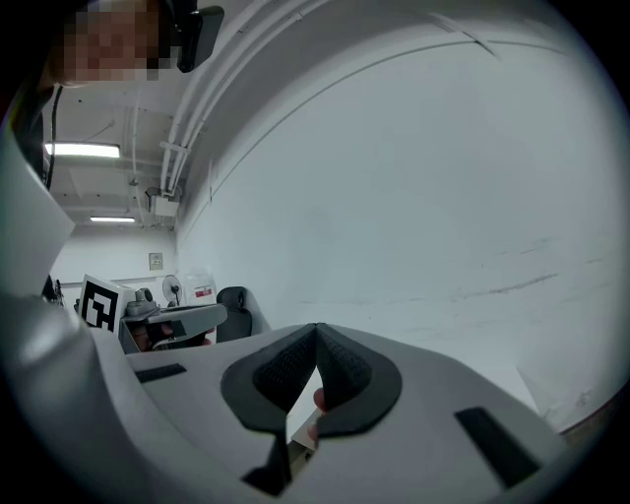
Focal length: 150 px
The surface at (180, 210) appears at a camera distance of 2.9 m.
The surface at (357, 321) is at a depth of 0.5 m.
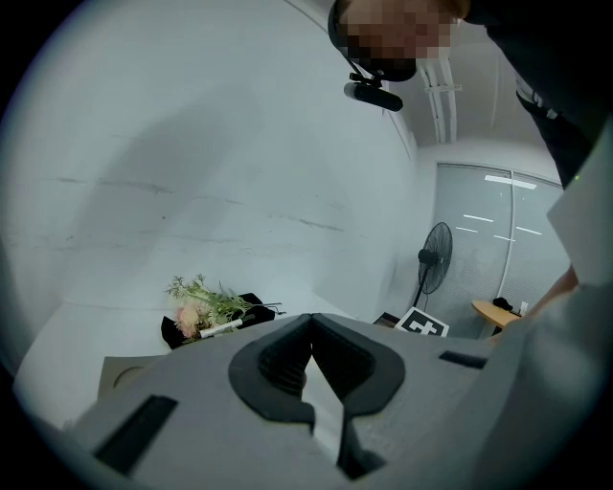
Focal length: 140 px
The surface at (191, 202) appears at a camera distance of 0.3 m.
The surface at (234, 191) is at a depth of 0.4 m.
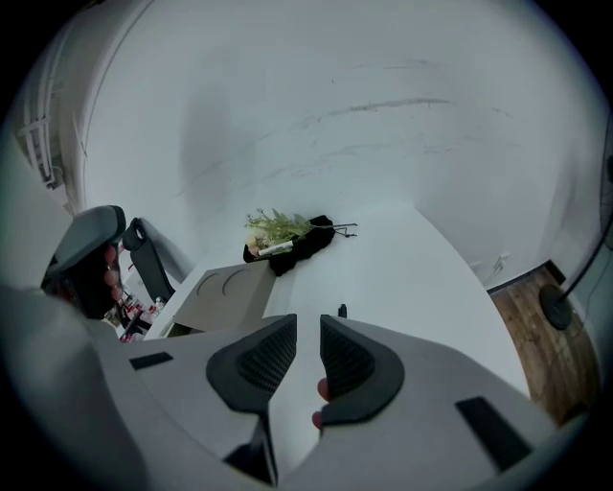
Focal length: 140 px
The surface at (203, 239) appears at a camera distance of 0.6 m.
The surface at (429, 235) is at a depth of 0.3 m.
